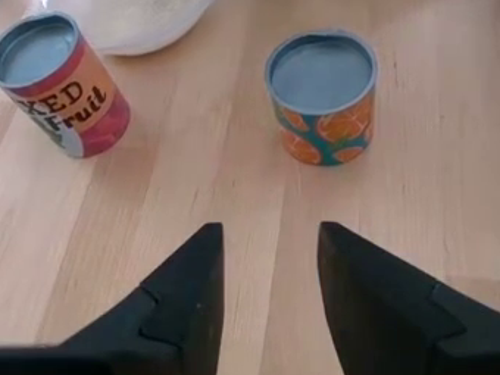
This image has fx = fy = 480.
(1) Confirm or deny: the red-label can seen at (61, 86) is wider than 32 mm. Format: JSON
Solution: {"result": true}
(2) What's the depth to the red-label can seen at (61, 86)? Give it in millimetres. Roughly is fine. Format: JSON
Solution: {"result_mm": 297}
(3) Could you work out the distance between the orange-patterned can seen at (321, 97) and the red-label can seen at (61, 86)? Give it in millimetres. Roughly is fine. Format: JSON
Solution: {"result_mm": 160}
(4) I'm curious how long the red-label can seen at (61, 86) is. Give it in millimetres. Roughly is fine. Format: JSON
Solution: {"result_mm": 103}
